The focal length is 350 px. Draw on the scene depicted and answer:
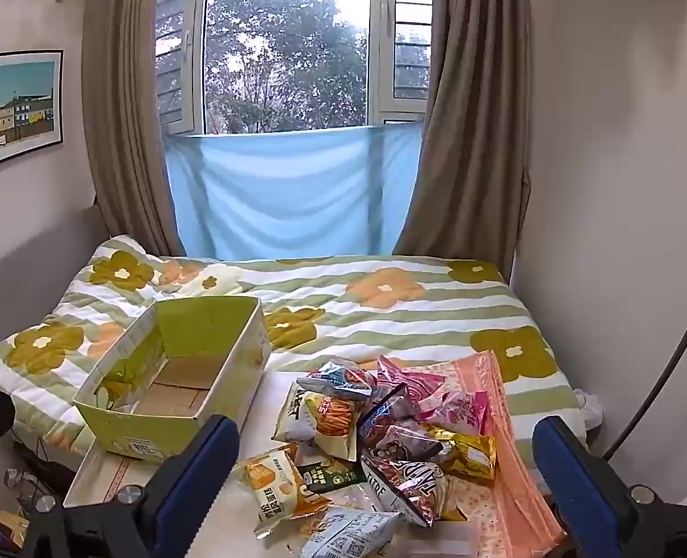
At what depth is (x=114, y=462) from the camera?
431 millimetres

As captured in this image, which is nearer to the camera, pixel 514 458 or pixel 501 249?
pixel 514 458

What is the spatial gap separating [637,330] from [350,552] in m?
0.89

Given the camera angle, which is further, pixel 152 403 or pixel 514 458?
pixel 152 403

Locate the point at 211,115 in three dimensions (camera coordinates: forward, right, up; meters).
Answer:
(1.604, -0.709, 0.872)

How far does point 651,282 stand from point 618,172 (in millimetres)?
350

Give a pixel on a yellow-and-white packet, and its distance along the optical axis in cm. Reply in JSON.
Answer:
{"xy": [274, 485], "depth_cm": 36.0}

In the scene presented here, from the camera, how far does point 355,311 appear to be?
1.14m

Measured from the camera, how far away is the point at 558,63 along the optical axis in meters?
0.97

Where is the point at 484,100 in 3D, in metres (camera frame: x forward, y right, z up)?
(1.346, 0.610, 0.838)

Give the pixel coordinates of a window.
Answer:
(286, 47)

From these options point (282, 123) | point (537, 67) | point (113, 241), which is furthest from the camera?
point (282, 123)

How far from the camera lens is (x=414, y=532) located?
310 mm

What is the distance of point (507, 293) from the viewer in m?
1.20

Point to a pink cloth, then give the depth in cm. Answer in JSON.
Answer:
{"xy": [502, 478], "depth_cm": 37.3}

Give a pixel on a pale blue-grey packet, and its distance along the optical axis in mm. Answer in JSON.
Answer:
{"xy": [343, 551], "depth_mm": 247}

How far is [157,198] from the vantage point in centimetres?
154.9

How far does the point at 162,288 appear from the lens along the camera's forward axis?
1326 mm

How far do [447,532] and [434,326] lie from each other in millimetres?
765

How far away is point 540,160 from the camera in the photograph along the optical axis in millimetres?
1271

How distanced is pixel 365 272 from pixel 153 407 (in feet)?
3.22
